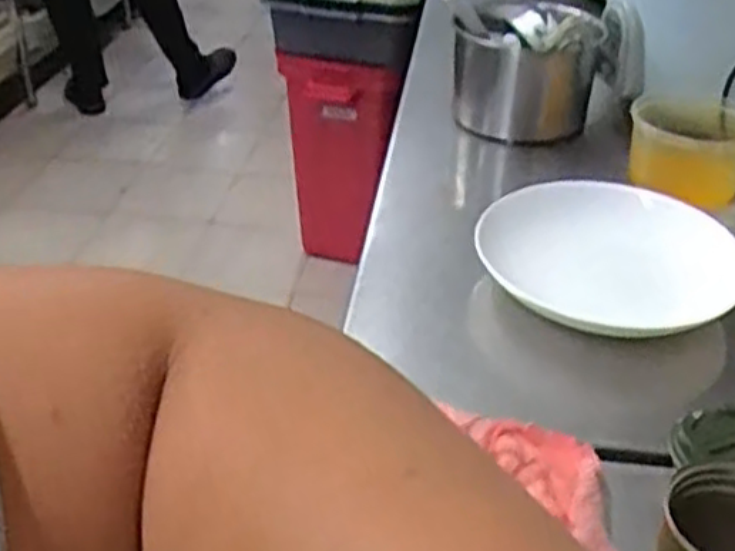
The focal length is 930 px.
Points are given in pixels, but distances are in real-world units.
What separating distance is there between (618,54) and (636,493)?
70.4 cm

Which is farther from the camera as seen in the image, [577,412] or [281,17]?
[281,17]

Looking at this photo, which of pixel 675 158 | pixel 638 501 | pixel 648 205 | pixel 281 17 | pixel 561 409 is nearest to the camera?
pixel 638 501

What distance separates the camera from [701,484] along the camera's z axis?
0.550 m

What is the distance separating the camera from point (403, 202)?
1.198m

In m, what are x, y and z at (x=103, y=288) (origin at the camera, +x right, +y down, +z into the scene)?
(-0.059, 0.003, 0.209)

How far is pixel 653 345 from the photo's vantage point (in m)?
0.836

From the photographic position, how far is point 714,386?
834mm

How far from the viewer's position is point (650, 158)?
1.096 meters

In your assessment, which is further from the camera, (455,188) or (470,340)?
(455,188)

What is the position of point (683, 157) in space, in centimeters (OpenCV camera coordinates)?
(37.2, -13.9, 108.4)

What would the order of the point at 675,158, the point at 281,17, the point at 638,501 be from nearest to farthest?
the point at 638,501 < the point at 675,158 < the point at 281,17

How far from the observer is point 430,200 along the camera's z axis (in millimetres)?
1210

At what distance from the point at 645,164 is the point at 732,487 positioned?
626 mm

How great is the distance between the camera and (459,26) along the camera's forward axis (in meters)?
1.189

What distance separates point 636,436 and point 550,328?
0.125 metres

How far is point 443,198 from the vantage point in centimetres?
121.3

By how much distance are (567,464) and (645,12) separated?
719mm

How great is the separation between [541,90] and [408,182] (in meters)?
0.206

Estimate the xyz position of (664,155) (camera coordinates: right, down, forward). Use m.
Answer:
(0.353, -0.142, 1.092)

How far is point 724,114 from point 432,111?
0.373m

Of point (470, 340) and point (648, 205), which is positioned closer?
point (470, 340)

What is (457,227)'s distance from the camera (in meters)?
1.212
